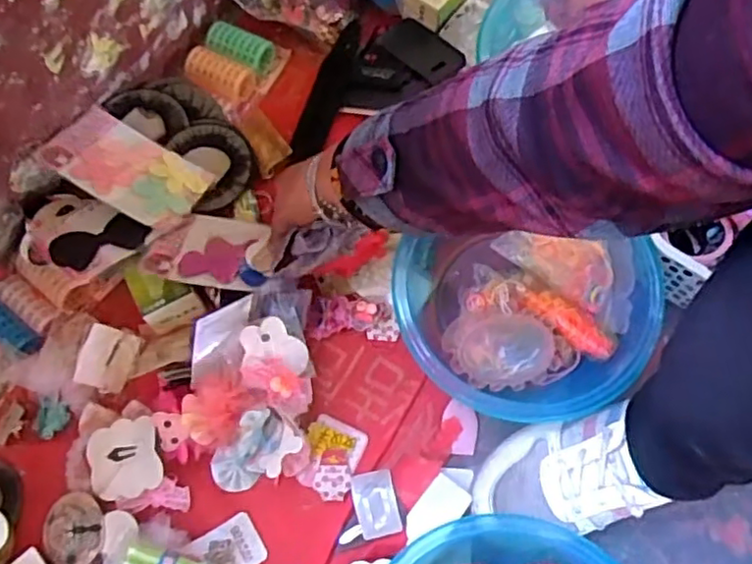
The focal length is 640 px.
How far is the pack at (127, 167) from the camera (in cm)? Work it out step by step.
Endpoints: (59, 132), (191, 209)
True size: about 15.1 cm
Apparent size = sqrt((191 - 59)^2 + (209 - 132)^2) = 153 px
Distance from the camera = focal length * true size / apparent size = 640 * 15.1 / 153 = 63.2 cm
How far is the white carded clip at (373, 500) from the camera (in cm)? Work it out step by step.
Endpoints: (368, 472), (383, 537)
True size: about 5.8 cm
Apparent size = sqrt((383 - 368)^2 + (537 - 472)^2) = 67 px
Distance from the camera = focal length * true size / apparent size = 640 * 5.8 / 67 = 55.4 cm
